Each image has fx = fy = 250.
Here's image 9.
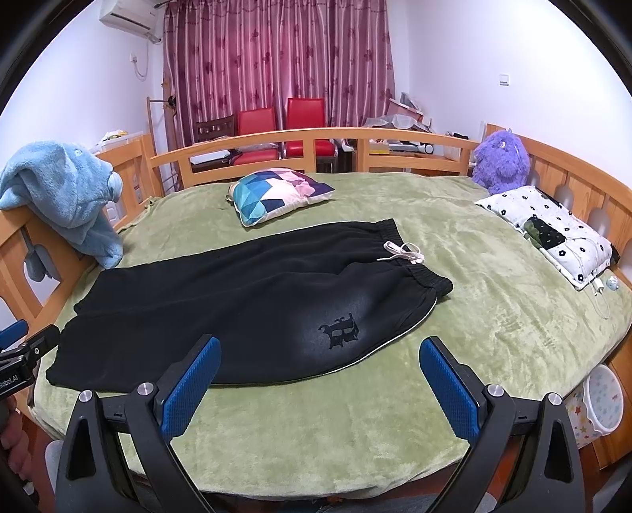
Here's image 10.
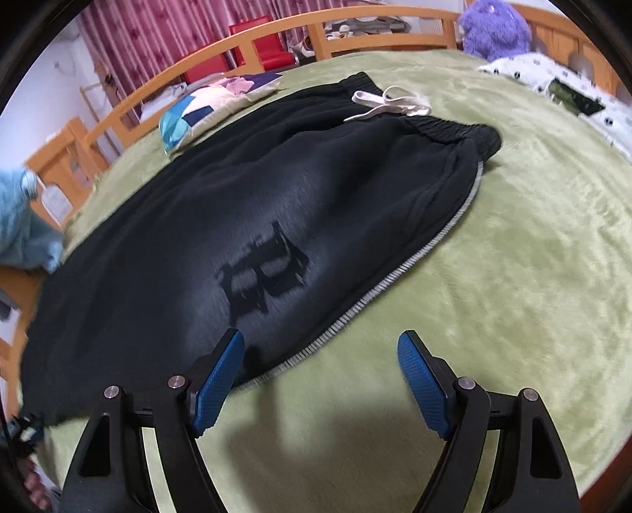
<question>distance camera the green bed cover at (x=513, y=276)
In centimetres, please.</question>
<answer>12.5 cm</answer>
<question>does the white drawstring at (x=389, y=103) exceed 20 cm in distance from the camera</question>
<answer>Yes</answer>
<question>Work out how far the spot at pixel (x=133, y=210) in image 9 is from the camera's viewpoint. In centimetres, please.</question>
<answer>96.1 cm</answer>
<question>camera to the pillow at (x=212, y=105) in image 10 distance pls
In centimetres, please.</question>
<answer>47.7 cm</answer>
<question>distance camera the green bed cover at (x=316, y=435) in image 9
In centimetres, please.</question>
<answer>26.5 cm</answer>
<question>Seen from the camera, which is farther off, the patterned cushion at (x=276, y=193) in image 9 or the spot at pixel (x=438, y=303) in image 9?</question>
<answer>The patterned cushion at (x=276, y=193) in image 9</answer>
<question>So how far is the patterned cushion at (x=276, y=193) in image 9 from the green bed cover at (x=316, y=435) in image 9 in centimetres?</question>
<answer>72.4 cm</answer>
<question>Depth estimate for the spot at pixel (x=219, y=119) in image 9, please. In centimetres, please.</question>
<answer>203.4 cm</answer>
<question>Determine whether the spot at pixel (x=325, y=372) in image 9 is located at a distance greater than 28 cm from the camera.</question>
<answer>Yes</answer>
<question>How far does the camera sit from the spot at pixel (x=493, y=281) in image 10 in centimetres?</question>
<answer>12.9 cm</answer>
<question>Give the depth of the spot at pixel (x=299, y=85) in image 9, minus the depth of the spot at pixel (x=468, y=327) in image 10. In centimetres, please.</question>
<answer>188.1 cm</answer>
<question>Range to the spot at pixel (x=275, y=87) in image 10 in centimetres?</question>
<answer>55.0 cm</answer>
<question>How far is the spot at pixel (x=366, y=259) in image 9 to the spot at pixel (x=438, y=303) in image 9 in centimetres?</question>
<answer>19.4 cm</answer>
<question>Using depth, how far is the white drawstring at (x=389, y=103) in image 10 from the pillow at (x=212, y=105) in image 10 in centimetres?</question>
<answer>43.9 cm</answer>
